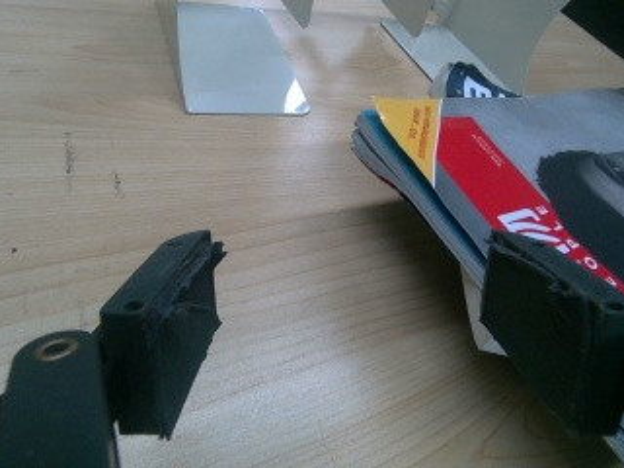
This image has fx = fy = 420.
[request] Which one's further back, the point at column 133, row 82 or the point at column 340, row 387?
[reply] The point at column 133, row 82.
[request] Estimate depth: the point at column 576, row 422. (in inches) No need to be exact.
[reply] 3 inches.
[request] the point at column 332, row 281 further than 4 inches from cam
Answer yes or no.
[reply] Yes.
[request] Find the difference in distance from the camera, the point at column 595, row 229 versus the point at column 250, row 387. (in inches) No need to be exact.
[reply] 1 inch.
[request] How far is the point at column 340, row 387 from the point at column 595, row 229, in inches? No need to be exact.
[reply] 5 inches.
